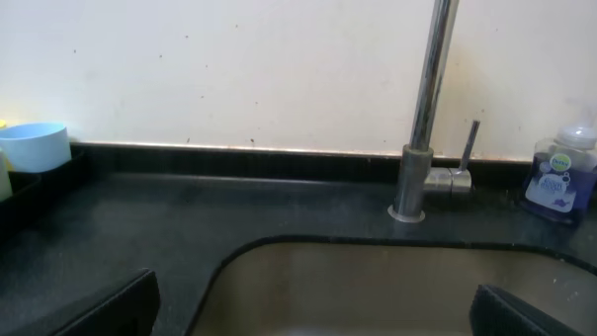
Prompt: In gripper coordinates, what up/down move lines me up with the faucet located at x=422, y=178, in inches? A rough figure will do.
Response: down 4 inches

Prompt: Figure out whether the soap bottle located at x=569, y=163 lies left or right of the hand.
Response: right

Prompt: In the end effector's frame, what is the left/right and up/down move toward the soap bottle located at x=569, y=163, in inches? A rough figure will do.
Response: right 13 inches, down 4 inches

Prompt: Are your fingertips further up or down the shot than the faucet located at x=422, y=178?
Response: down

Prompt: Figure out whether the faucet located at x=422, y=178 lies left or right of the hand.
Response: right

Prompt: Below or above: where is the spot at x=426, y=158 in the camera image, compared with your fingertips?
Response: above

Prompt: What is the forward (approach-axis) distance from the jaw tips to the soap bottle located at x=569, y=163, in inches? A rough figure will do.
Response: 12 inches

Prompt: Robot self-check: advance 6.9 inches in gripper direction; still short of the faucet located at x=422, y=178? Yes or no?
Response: yes

